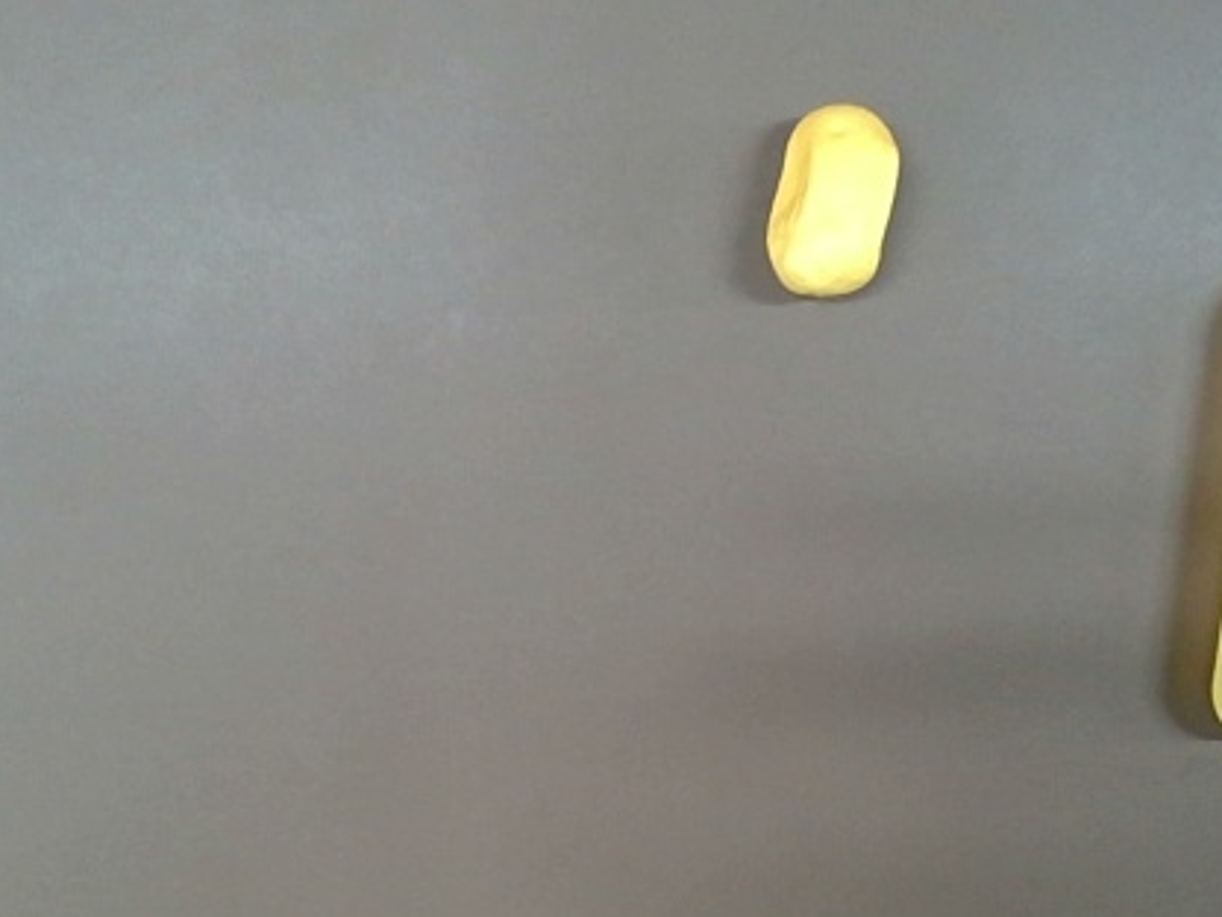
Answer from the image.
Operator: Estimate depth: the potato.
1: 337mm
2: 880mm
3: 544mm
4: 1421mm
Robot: 3
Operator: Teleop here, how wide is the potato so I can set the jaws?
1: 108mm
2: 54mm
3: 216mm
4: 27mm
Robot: 2
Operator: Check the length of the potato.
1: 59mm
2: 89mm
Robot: 2
